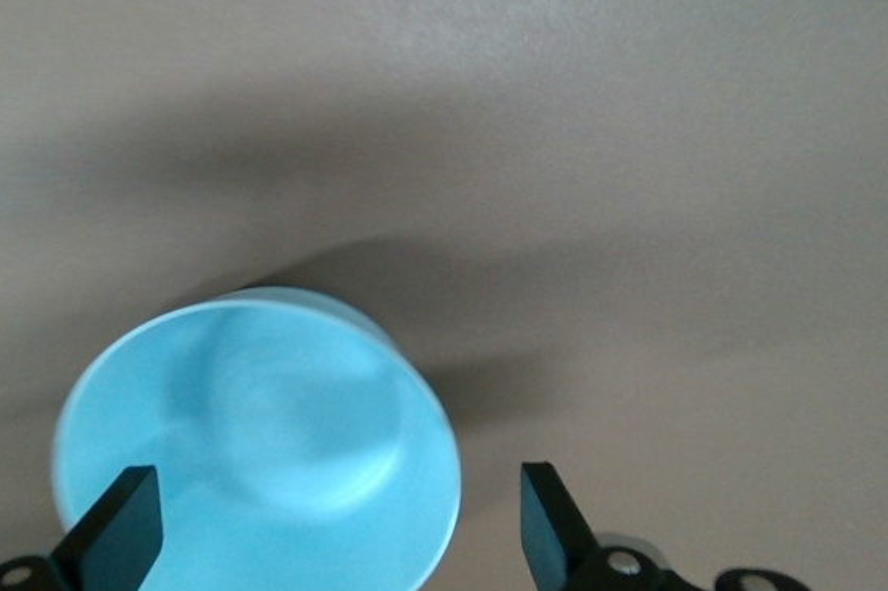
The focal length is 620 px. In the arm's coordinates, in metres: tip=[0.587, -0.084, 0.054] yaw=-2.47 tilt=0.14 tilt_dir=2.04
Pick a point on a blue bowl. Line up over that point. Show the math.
Blue bowl: pixel (259, 465)
Going straight down, the gripper lands at: (354, 380)
Offset right in the picture ≈ -0.036 m
Offset up in the picture ≈ -0.034 m
Picture right, in the arm's axes = (cos(yaw), sin(yaw)) = (cos(-2.47), sin(-2.47)) = (-0.783, -0.622)
Picture up, in the arm's axes = (-sin(yaw), cos(yaw)) = (0.622, -0.783)
Move = offset right × picture right + offset up × picture up = -0.036 × (-0.783, -0.622) + (-0.034) × (0.622, -0.783) = (0.007, 0.049) m
New position = tip + move = (0.587, -0.084) + (0.007, 0.049) = (0.594, -0.035) m
Distance to move = √(0.007² + 0.049²) = 0.049 m
Lined up already (within 0.02 m)? 0.049 ≥ 0.02, so no
